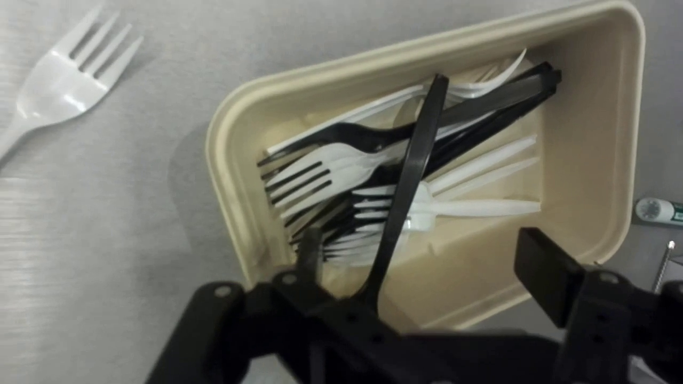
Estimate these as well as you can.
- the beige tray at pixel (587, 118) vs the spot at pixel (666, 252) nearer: beige tray at pixel (587, 118)
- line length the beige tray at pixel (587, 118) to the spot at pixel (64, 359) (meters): 0.31
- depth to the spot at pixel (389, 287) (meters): 0.23
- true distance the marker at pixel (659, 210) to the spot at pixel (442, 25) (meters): 0.23
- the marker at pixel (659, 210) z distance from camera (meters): 0.30
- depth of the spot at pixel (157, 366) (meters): 0.08
